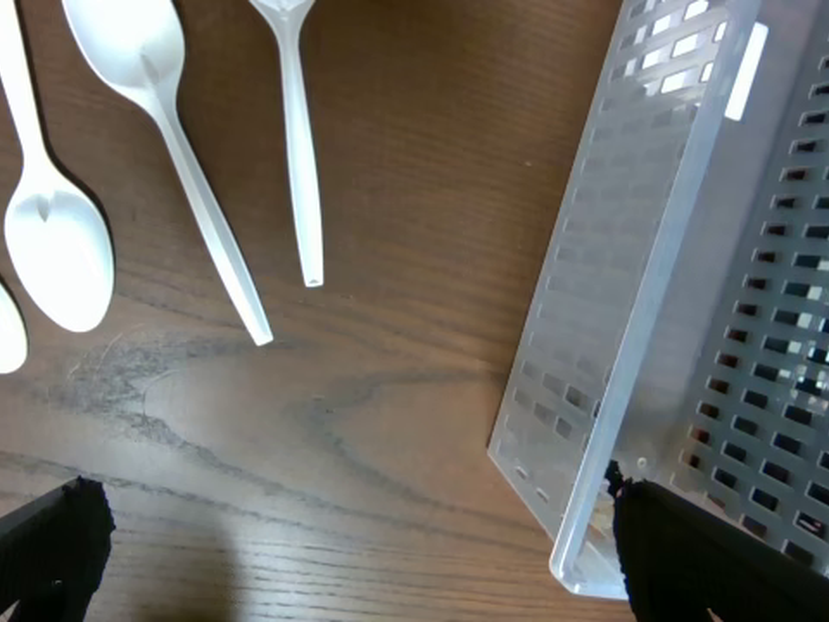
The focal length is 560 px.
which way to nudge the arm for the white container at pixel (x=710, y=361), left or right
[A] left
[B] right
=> B
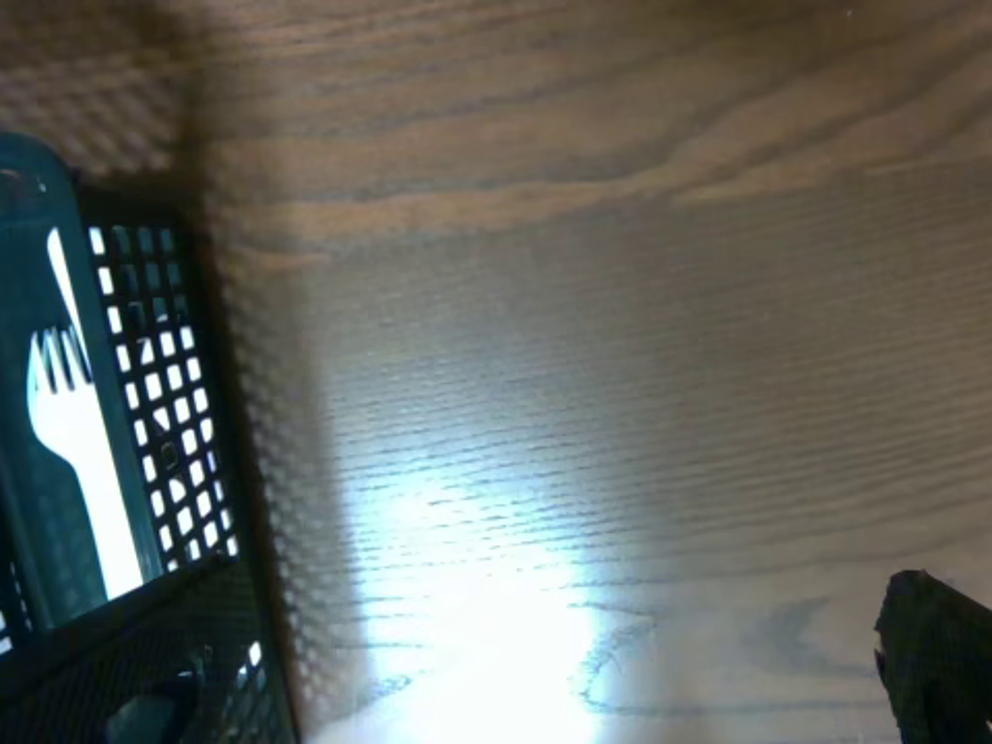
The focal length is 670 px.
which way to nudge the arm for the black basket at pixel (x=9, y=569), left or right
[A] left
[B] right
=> A
